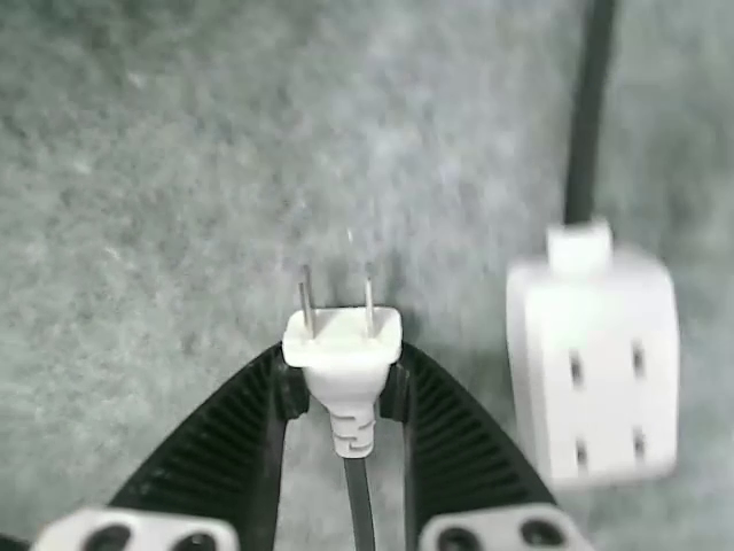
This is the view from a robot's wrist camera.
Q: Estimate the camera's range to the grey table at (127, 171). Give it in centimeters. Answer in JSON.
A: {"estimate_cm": 10.5}
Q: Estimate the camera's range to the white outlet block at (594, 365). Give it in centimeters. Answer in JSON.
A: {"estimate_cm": 10.3}
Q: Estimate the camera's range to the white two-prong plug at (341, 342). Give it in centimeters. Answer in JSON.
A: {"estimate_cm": 10.8}
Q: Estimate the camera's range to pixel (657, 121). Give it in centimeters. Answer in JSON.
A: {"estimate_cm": 10.0}
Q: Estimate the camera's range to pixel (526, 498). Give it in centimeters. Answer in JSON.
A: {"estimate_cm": 8.3}
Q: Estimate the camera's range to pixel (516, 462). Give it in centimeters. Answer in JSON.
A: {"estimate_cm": 9.1}
